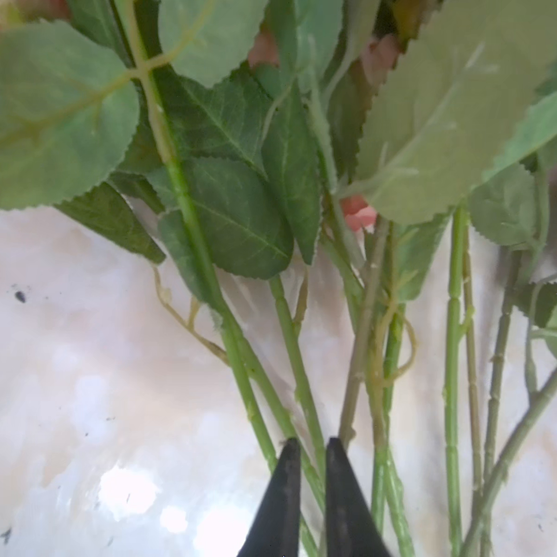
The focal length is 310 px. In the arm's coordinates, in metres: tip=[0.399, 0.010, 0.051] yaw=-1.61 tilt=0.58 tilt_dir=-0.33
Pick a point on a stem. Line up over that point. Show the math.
Stem: pixel (296, 356)
Spot straight below the gripper: (296, 412)
Error right in the picture ≈ -0.001 m
Error up in the picture ≈ 0.022 m
Picture right, in the arm's axes = (cos(yaw), sin(yaw)) = (cos(-1.61), sin(-1.61)) = (-0.039, -0.999)
Picture up, in the arm's axes = (-sin(yaw), cos(yaw)) = (0.999, -0.039)
Move = error right × picture right + error up × picture up = -0.001 × (-0.039, -0.999) + 0.022 × (0.999, -0.039) = (0.022, 0.000) m
Goal = tip + move = (0.399, 0.010) + (0.022, 0.000) = (0.421, 0.010) m
Length of the move = √(0.022² + 0.000²) = 0.022 m
Lined up before moving (within 0.02 m)? 0.022 ≥ 0.02, so no
